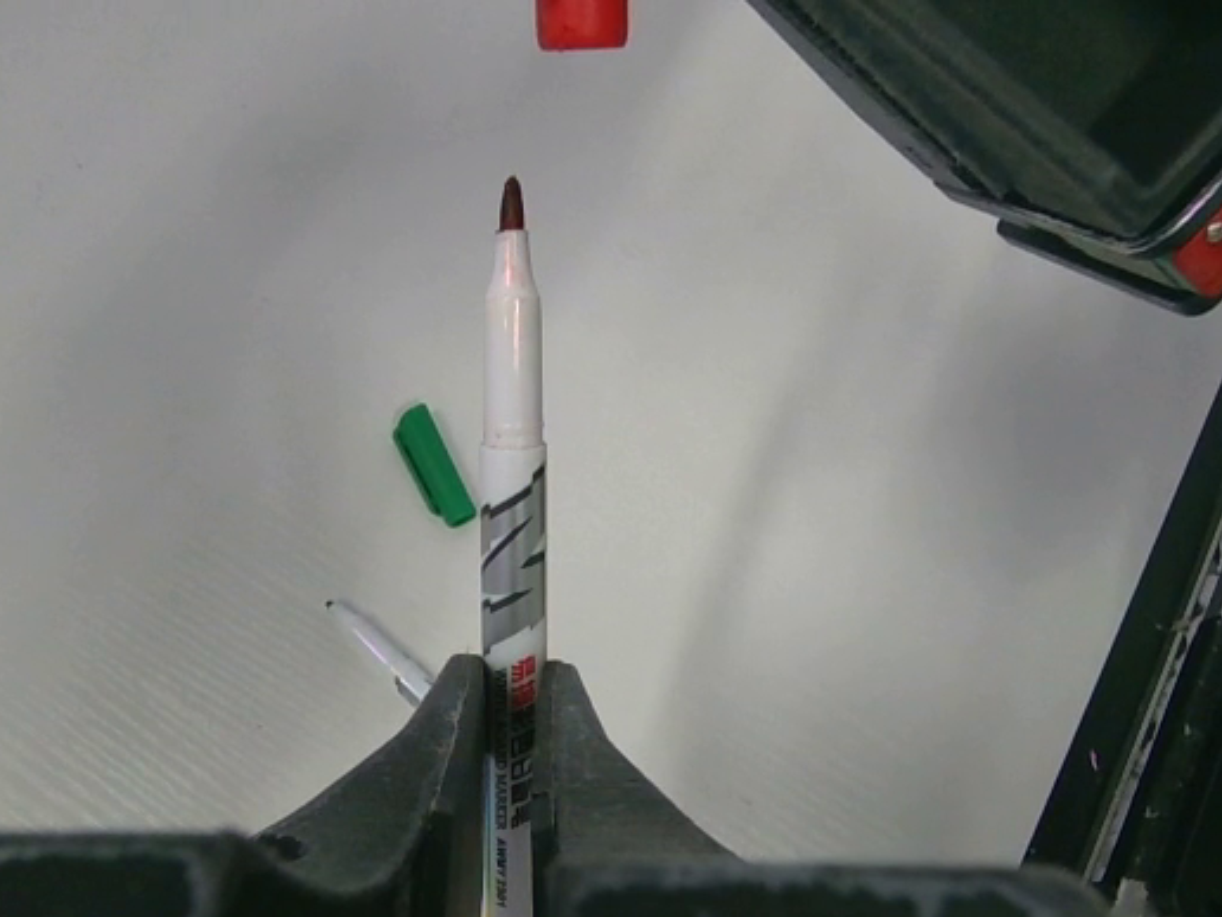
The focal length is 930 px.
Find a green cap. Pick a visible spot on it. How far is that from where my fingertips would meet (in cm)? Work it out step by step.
Where the fingertips would meet: at (566, 692), depth ≈ 14.9 cm
Green cap: at (415, 437), depth ≈ 30.5 cm
Forward = object depth - fingertip depth = 30.5 - 14.9 = 15.6 cm
Right of the fingertips ≈ -4.8 cm
Down from the fingertips ≈ -6.4 cm
Total distance = sqrt(forward^2 + right^2 + down^2) = sqrt(15.6^2 + (-4.8)^2 + (-6.4)^2) = 17.5 cm
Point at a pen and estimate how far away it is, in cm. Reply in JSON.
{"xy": [510, 467], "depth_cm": 12.8}
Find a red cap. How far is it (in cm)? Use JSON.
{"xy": [564, 34], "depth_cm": 10.5}
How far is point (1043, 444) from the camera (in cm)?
35.9
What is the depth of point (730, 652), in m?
0.314
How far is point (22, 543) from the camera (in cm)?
28.1
